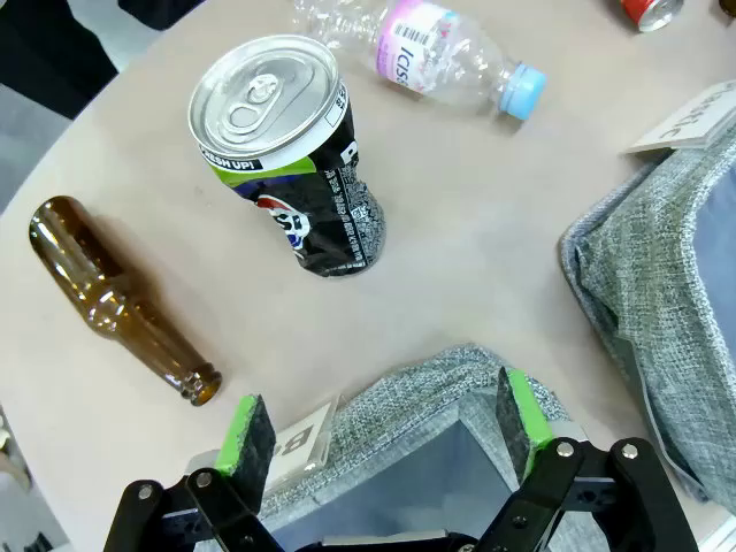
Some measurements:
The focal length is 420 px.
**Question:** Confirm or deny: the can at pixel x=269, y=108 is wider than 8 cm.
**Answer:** nope

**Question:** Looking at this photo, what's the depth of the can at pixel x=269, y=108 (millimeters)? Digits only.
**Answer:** 122

